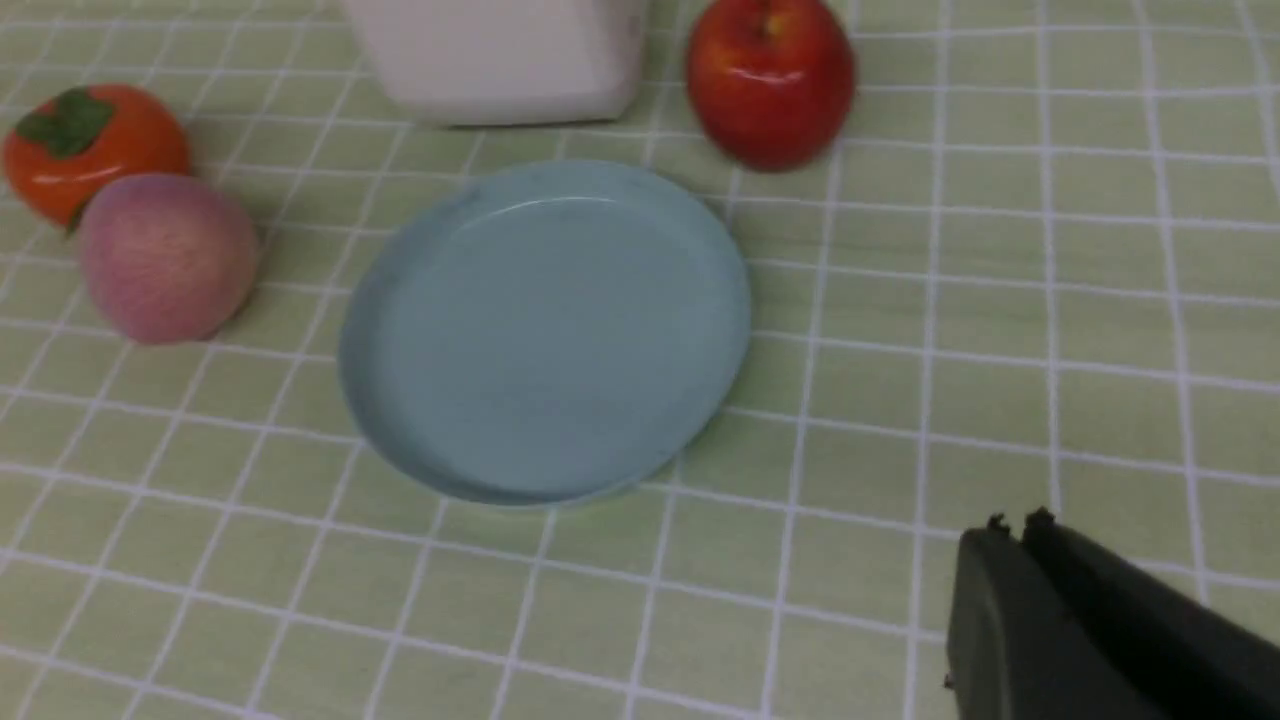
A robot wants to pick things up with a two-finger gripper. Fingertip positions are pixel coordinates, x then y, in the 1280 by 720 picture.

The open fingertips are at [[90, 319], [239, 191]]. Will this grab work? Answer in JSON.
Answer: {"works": true}

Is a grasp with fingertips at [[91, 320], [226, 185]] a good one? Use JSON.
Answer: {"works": true}

